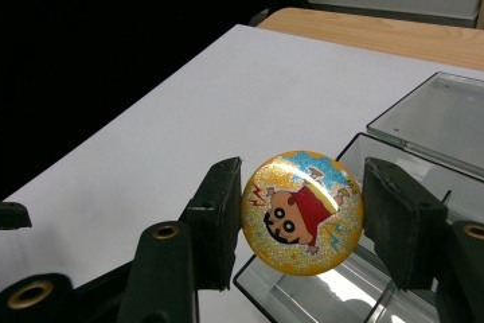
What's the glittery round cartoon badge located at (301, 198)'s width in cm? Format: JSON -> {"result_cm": 3.8}
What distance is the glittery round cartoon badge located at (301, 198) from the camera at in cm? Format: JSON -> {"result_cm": 8.9}
